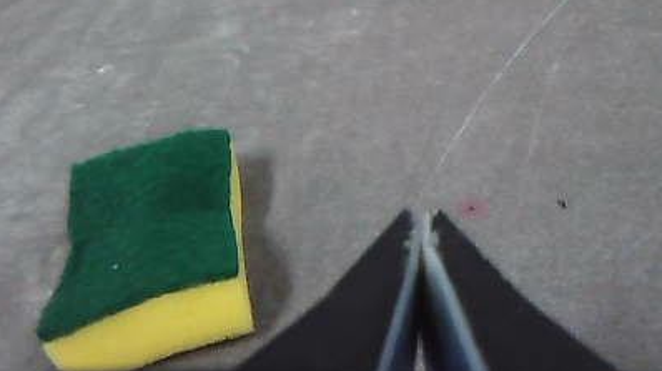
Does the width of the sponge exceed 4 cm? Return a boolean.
true

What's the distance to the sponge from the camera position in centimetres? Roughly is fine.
approx. 26 cm

